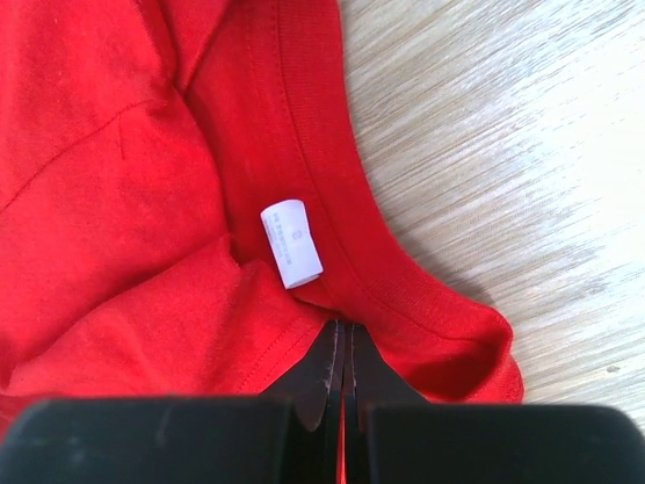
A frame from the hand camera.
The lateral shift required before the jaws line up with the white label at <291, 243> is 0.7 inches to the left.
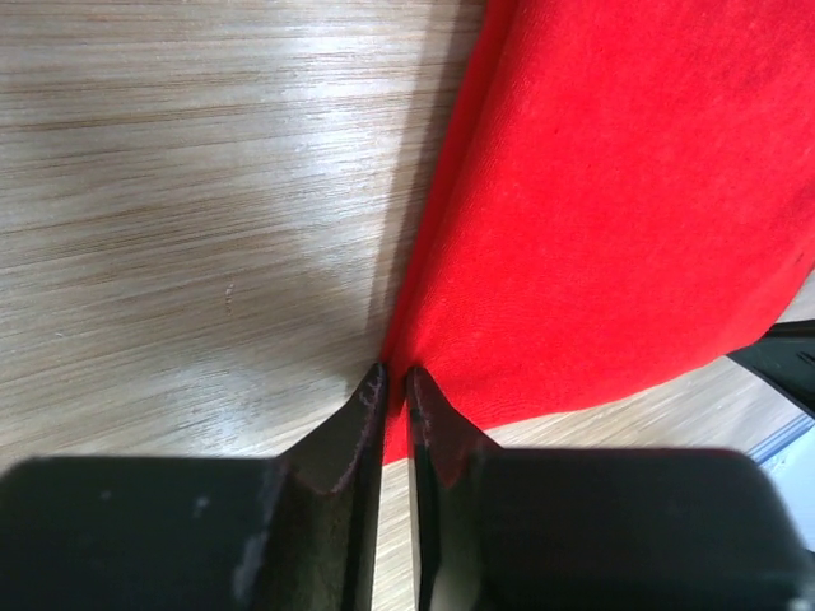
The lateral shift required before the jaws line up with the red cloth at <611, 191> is 2.6 inches to the right.
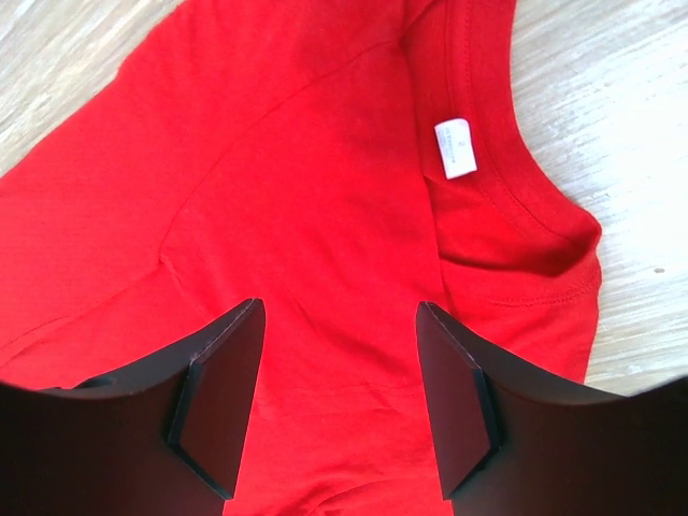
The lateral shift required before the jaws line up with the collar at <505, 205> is 3.1 inches to the right.
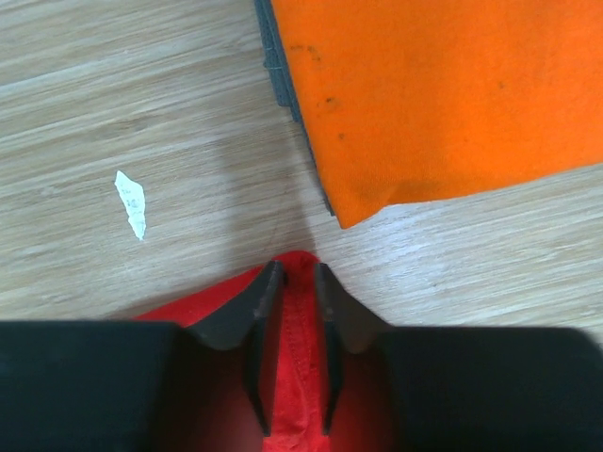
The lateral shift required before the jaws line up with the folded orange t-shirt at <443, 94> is 1.8 inches to the right.
